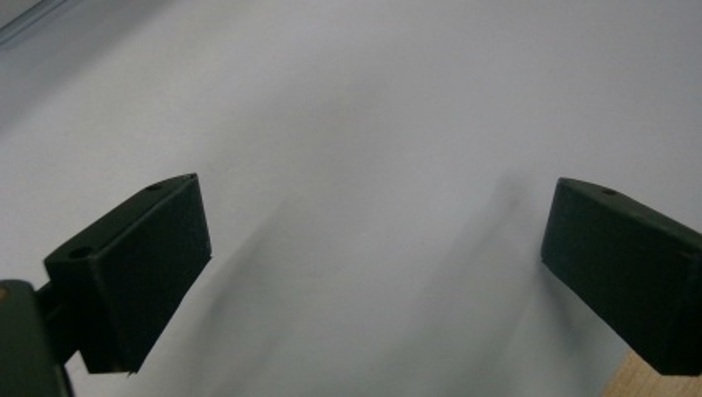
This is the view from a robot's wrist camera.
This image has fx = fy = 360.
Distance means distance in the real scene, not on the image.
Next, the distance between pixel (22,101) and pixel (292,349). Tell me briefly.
I get 5.8 inches.
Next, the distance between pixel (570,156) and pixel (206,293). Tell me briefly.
I get 4.8 inches.
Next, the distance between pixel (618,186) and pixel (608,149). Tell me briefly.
I get 0.5 inches.
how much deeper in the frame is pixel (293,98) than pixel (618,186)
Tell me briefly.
Looks like 0.9 inches.
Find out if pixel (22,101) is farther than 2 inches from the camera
Yep
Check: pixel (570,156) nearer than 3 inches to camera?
Nope
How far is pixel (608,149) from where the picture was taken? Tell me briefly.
It's about 4.6 inches away.
